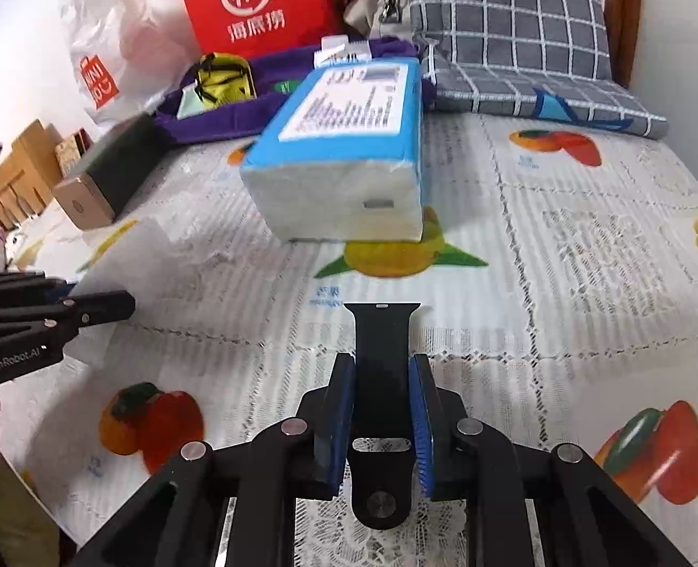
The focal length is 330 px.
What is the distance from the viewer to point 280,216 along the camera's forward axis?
0.587 ft

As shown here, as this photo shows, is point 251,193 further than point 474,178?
No

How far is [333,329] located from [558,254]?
126 mm

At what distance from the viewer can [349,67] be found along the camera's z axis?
0.715 ft

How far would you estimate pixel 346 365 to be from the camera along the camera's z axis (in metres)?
0.112

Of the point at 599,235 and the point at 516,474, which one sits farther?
the point at 599,235

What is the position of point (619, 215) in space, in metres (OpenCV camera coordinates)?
(0.179, -0.046, 0.162)

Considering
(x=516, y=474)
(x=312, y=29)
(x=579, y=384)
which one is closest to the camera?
(x=516, y=474)

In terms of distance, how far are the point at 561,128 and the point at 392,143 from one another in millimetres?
206

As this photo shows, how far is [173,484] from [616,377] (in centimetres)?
16.7

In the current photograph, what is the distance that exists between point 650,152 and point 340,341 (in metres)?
0.333

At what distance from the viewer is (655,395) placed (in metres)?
0.096

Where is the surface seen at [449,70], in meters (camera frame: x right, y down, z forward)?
(0.097, -0.216, 0.273)

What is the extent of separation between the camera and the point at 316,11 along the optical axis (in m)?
0.348

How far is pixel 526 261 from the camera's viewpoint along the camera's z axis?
156mm

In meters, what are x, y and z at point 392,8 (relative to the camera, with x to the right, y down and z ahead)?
(0.048, -0.375, 0.332)

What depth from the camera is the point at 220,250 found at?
203 mm

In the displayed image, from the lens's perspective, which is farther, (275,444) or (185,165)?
(185,165)

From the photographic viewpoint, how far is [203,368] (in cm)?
15.4

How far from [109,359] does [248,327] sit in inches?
4.20

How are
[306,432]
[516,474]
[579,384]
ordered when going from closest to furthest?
[516,474] → [306,432] → [579,384]

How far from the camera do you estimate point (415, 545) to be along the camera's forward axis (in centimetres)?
9.1

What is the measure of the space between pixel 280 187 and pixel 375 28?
0.374 m
